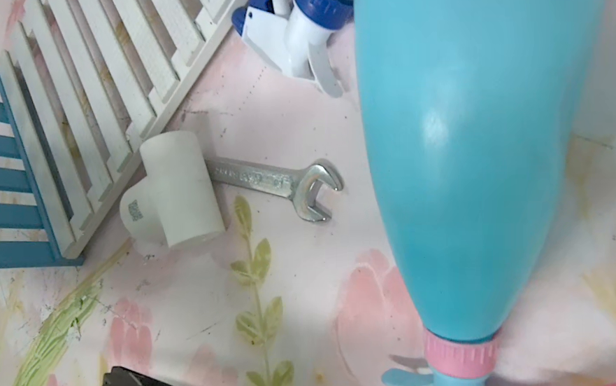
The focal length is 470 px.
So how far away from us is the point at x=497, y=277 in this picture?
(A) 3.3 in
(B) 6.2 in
(B) 6.2 in
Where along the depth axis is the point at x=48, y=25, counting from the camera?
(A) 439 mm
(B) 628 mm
(A) 439 mm
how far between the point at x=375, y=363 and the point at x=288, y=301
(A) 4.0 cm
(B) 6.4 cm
(B) 6.4 cm
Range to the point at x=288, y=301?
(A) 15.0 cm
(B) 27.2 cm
(B) 27.2 cm
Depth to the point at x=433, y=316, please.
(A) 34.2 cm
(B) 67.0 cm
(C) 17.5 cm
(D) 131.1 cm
(C) 17.5 cm
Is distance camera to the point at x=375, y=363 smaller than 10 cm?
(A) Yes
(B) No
(B) No
